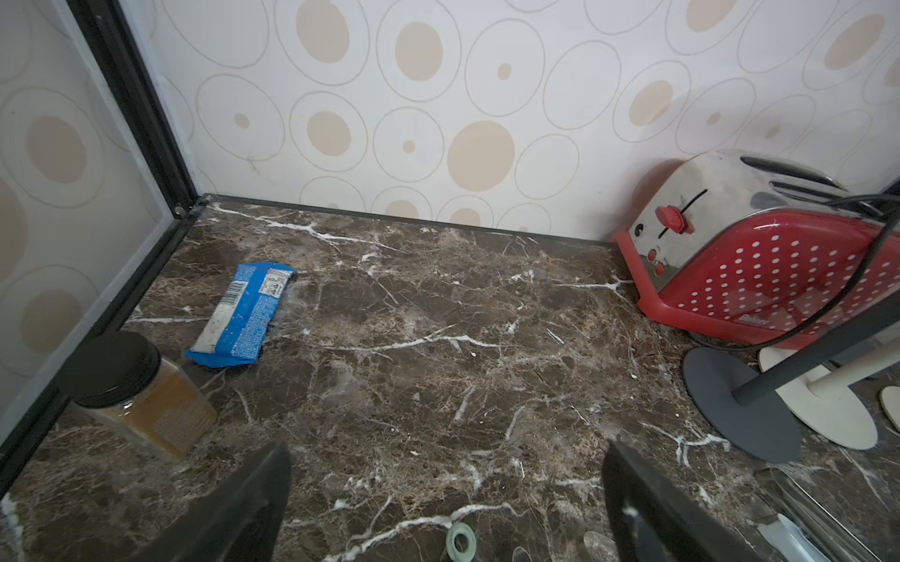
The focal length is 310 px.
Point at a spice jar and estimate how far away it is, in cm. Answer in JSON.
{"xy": [132, 389], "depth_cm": 19.0}
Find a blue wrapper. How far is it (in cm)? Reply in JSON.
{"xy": [229, 342], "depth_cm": 30.6}
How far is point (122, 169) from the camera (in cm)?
38.6
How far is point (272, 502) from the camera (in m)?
0.085
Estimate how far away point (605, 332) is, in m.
0.431
